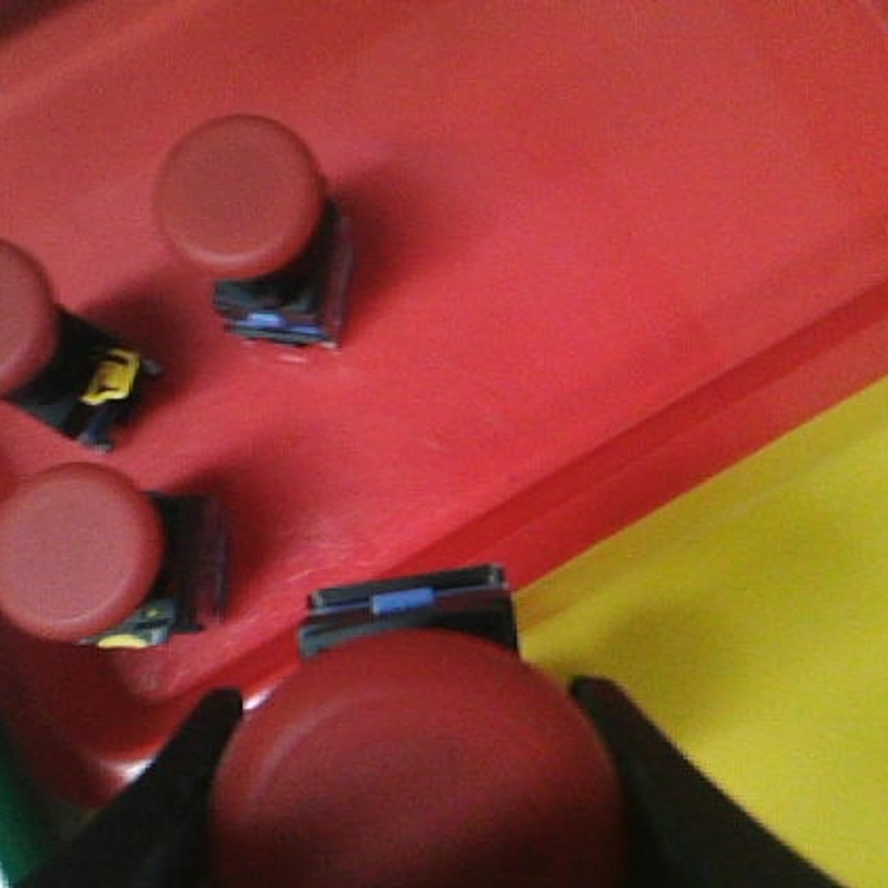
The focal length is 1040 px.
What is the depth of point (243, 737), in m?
0.090
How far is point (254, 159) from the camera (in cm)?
24.0
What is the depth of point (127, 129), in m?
0.323
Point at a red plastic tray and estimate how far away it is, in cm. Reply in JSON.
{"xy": [654, 226], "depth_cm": 30.5}
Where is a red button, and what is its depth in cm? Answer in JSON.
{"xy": [237, 188], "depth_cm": 24.0}
